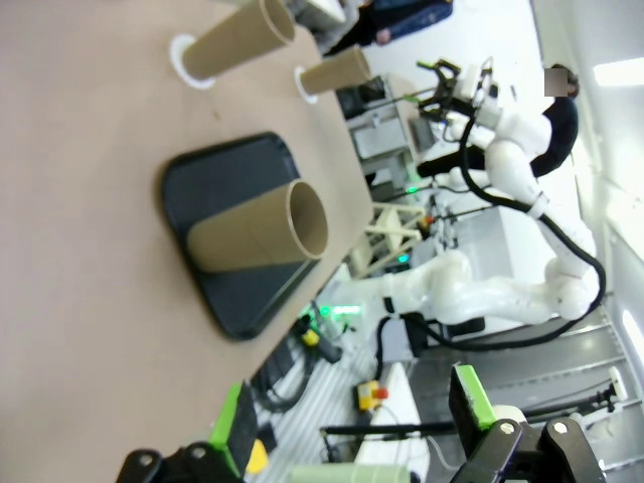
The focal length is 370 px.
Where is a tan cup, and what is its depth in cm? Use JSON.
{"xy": [276, 228], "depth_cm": 35.5}
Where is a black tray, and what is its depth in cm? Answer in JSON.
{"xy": [208, 180], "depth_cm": 48.1}
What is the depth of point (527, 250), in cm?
267.3
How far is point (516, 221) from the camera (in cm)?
250.8
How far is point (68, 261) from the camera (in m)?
0.288
